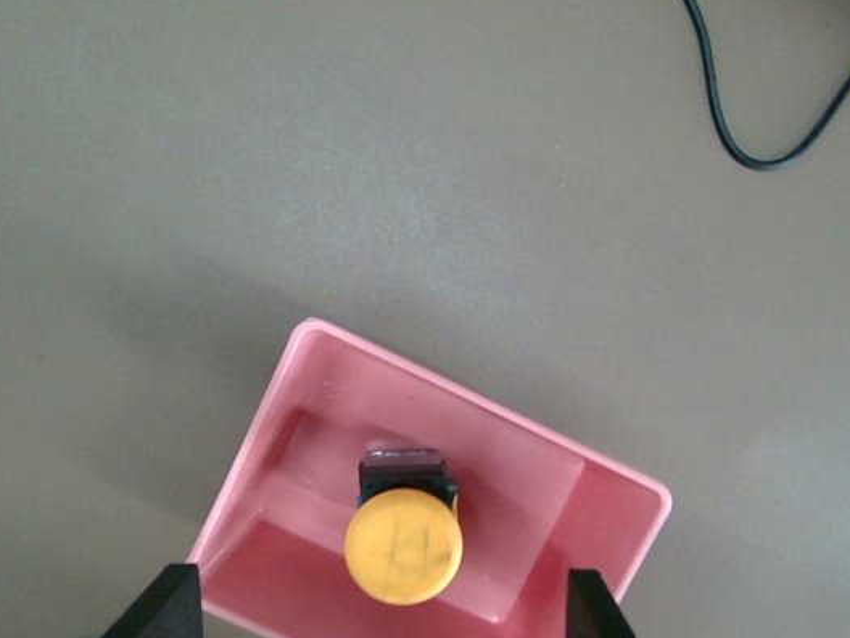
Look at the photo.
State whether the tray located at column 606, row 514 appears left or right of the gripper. right
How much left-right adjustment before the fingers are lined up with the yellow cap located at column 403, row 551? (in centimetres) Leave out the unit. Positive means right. 0.2
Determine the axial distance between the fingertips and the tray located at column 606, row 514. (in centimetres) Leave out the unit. 8.5
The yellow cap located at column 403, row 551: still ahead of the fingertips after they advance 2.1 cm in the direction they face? yes
